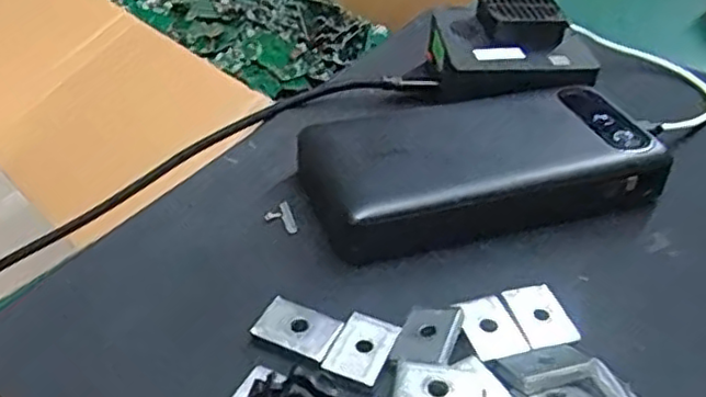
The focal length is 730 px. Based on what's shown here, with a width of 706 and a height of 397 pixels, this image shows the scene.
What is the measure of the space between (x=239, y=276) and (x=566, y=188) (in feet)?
0.461

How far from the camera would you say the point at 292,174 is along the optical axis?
32.9 centimetres

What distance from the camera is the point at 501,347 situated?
0.834 ft

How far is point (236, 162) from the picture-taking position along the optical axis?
1.131 ft

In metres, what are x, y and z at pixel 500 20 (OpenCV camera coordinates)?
(0.078, -0.094, 0.385)

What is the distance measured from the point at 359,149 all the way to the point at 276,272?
0.065 metres

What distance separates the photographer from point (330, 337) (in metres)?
0.254

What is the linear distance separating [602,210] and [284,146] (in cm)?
14.5

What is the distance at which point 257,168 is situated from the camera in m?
0.338

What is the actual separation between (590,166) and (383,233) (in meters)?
0.097

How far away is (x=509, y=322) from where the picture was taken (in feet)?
0.862

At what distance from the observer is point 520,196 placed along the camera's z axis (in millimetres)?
303

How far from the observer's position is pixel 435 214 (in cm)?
28.8

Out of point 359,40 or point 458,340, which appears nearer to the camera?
point 458,340

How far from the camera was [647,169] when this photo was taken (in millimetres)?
321

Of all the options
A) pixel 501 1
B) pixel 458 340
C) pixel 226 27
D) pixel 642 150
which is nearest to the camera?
pixel 458 340

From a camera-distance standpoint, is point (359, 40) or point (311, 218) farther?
point (359, 40)

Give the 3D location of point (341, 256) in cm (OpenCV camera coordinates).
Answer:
(-0.5, 2.3, 29.2)

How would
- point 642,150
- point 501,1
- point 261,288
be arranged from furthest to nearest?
1. point 501,1
2. point 642,150
3. point 261,288

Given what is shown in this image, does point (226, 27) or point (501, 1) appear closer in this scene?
point (501, 1)

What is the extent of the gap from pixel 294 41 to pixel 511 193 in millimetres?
695

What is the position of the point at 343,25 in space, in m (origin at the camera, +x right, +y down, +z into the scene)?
(-0.012, -0.227, 0.960)

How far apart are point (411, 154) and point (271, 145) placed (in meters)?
0.071
